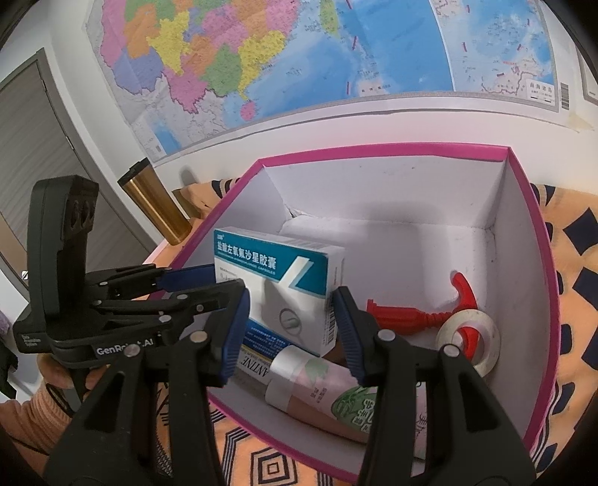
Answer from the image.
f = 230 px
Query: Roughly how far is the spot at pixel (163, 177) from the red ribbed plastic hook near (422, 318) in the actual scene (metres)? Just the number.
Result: 0.756
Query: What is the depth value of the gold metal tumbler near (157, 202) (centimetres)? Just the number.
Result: 41.3
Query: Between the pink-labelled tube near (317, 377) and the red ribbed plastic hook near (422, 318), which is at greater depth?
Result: red ribbed plastic hook
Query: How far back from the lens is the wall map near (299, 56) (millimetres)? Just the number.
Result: 204
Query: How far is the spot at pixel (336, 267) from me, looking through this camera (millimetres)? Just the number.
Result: 119
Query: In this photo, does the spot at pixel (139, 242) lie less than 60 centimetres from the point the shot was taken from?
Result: no
